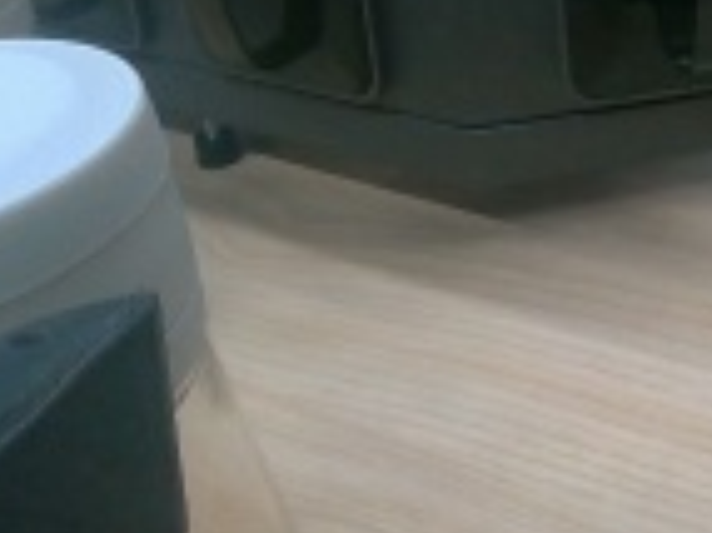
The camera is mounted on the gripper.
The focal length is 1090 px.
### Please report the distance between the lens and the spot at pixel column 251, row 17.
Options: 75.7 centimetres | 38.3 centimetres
38.3 centimetres

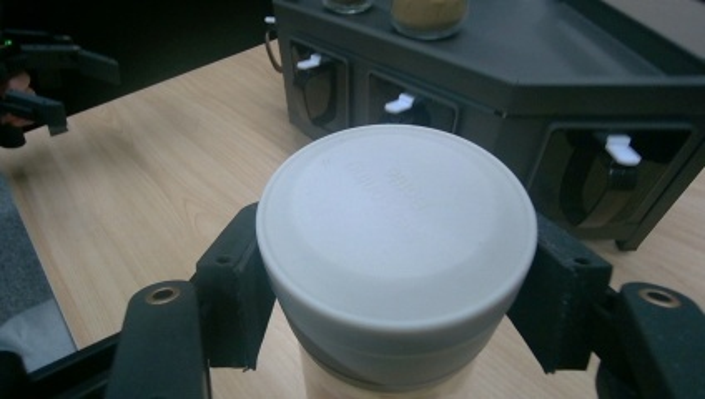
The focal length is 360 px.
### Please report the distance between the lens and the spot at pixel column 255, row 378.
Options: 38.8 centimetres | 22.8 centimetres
22.8 centimetres

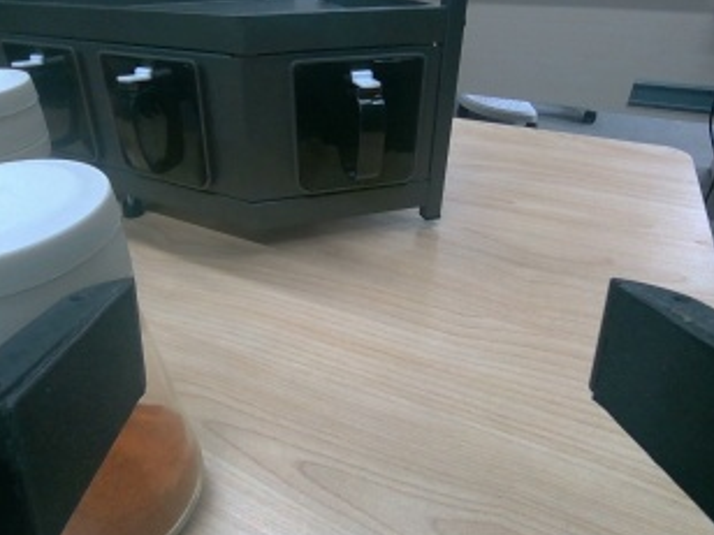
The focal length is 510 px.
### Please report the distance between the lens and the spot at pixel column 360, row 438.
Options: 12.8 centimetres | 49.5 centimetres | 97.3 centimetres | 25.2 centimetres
25.2 centimetres

